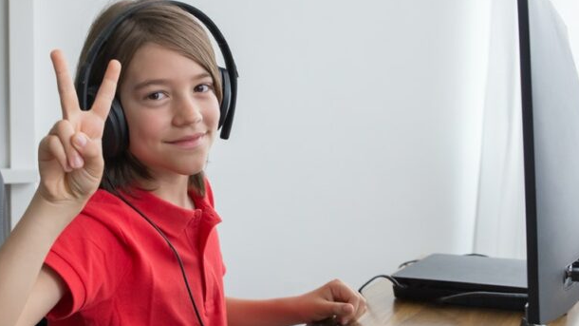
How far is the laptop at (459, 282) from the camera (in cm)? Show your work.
Opposite edges: (390, 275), (527, 285)
Actual size ≈ 21.5 cm
Size in pixels = √((527 - 390)² + (285 - 275)²) = 137 px
Focal length ≈ 890 px
Depth = focal length · actual size / size in pixels = 890 · 21.5 / 137 = 139.7 cm
